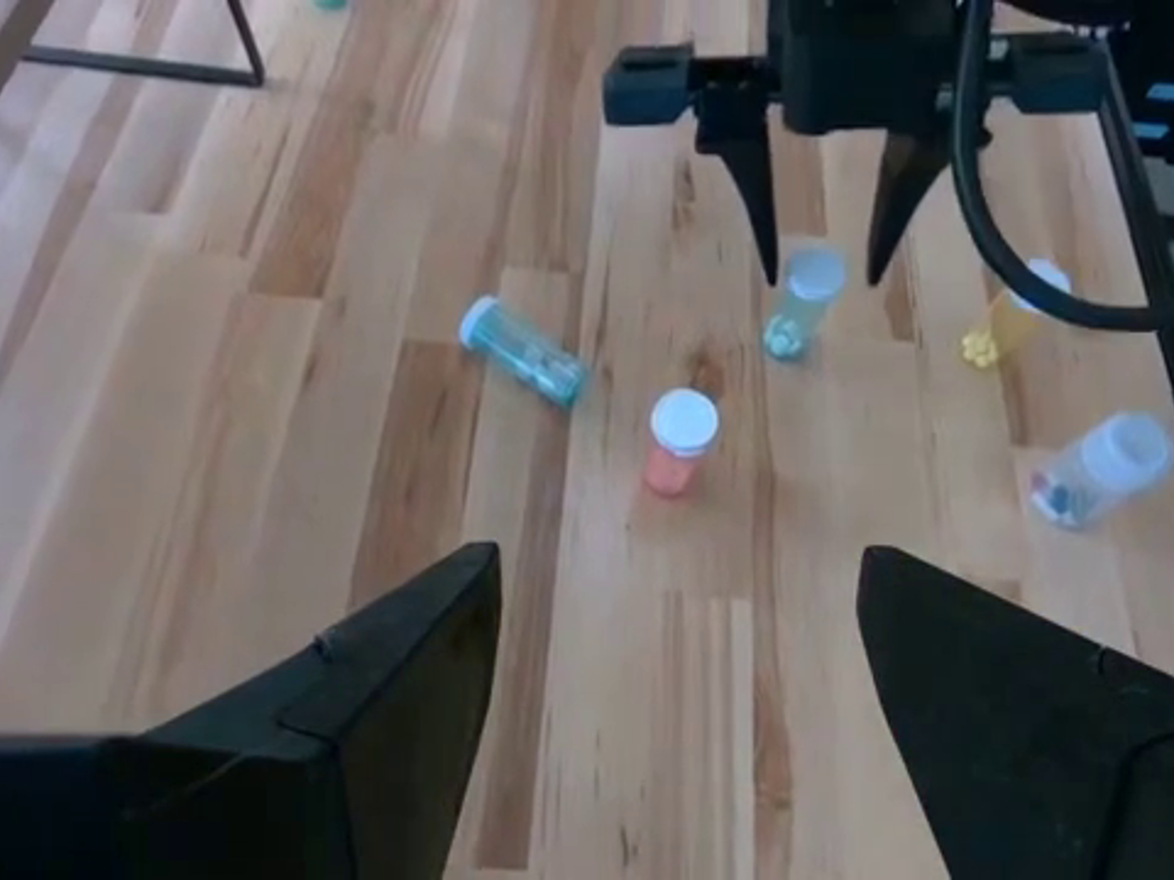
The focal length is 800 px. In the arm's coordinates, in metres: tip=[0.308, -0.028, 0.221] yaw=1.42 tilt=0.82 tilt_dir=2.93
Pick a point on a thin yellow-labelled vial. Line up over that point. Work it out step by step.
Thin yellow-labelled vial: at (1001, 341)
Going straight down, the gripper lands at: (609, 759)
Gap right in the picture ≈ 0.200 m
Gap up in the picture ≈ 0.203 m
Picture right, in the arm's axes = (cos(yaw), sin(yaw)) = (cos(1.42), sin(1.42)) = (0.150, 0.989)
Picture up, in the arm's axes = (-sin(yaw), cos(yaw)) = (-0.989, 0.150)
Move = gap right × picture right + gap up × picture up = 0.200 × (0.150, 0.989) + 0.203 × (-0.989, 0.150) = (-0.171, 0.228) m
New position = tip + move = (0.308, -0.028) + (-0.171, 0.228) = (0.137, 0.200) m
Length of the move = √((-0.171)² + 0.228²) = 0.285 m
Already lined up (within 0.02 m)? 0.285 ≥ 0.02, so no
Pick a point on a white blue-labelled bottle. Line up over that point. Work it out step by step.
White blue-labelled bottle: at (818, 272)
Going straight down, the gripper lands at: (609, 759)
Gap right in the picture ≈ 0.089 m
Gap up in the picture ≈ 0.202 m
Picture right, in the arm's axes = (cos(yaw), sin(yaw)) = (cos(1.42), sin(1.42)) = (0.150, 0.989)
Picture up, in the arm's axes = (-sin(yaw), cos(yaw)) = (-0.989, 0.150)
Move = gap right × picture right + gap up × picture up = 0.089 × (0.150, 0.989) + 0.202 × (-0.989, 0.150) = (-0.186, 0.118) m
New position = tip + move = (0.308, -0.028) + (-0.186, 0.118) = (0.122, 0.090) m
Length of the move = √((-0.186)² + 0.118²) = 0.220 m
Already lined up (within 0.02 m)? 0.220 ≥ 0.02, so no
